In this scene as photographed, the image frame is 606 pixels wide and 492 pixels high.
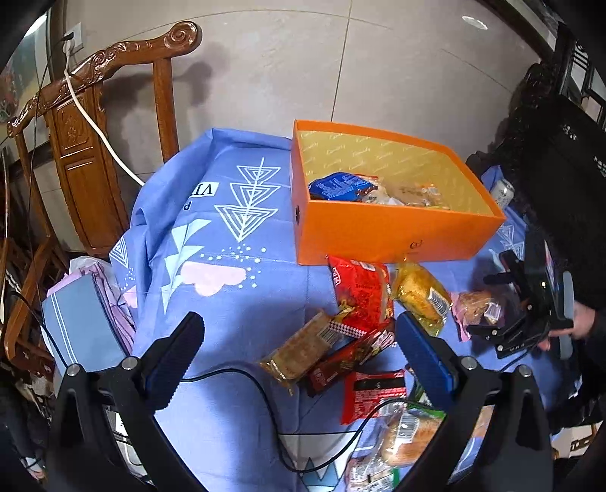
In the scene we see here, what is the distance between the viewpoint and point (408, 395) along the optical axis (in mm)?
217

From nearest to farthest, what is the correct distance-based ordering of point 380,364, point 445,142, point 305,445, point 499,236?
point 305,445, point 380,364, point 499,236, point 445,142

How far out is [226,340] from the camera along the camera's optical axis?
246mm

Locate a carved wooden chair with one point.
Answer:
[83,144]

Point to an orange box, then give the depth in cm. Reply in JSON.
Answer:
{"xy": [394, 235], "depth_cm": 27.4}

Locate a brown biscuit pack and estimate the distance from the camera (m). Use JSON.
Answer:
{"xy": [299, 350], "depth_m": 0.228}

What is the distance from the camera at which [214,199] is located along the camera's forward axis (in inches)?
15.10

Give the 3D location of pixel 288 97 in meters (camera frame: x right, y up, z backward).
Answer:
(-0.024, 0.329, -0.430)

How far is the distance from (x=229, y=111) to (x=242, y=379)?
0.514 m

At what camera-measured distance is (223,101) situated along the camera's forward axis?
0.423 meters

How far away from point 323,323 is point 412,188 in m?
0.331

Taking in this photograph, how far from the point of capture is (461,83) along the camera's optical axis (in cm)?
35.4

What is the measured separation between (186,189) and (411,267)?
0.397m

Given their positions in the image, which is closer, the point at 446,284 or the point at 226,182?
the point at 446,284

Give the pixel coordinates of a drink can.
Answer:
(502, 193)

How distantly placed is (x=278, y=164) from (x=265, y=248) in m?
0.218

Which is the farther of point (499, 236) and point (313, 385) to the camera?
point (499, 236)

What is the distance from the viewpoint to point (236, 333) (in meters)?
0.252

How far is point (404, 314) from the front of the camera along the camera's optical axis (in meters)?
0.099

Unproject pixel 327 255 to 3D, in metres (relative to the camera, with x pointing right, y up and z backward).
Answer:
(0.035, -0.008, -0.298)

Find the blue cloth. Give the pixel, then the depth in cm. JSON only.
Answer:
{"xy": [227, 273], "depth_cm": 30.0}

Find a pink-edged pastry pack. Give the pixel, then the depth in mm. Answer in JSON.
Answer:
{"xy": [479, 307], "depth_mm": 252}

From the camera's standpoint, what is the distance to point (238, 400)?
8.08 inches
